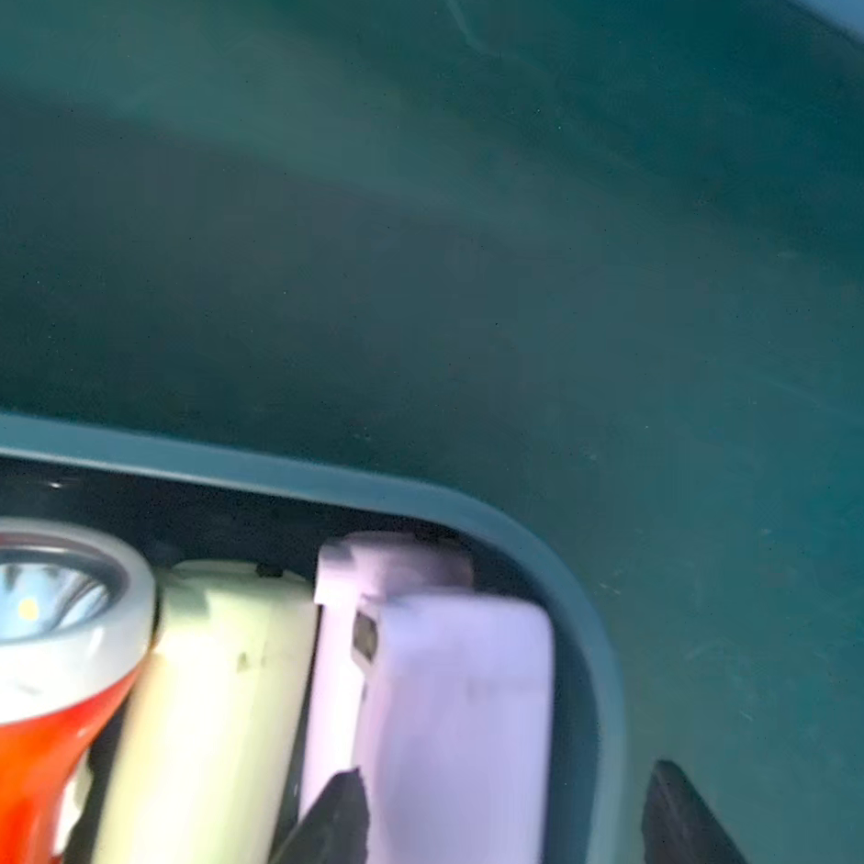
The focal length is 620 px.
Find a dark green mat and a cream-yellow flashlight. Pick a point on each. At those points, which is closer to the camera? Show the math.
Dark green mat: pixel (846, 419), depth ≈ 21.5 cm
Cream-yellow flashlight: pixel (199, 753), depth ≈ 13.5 cm
Depths: 13.5 < 21.5
Closer: cream-yellow flashlight
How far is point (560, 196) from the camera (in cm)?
18.3
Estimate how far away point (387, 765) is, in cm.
10.0
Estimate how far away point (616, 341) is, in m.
0.190
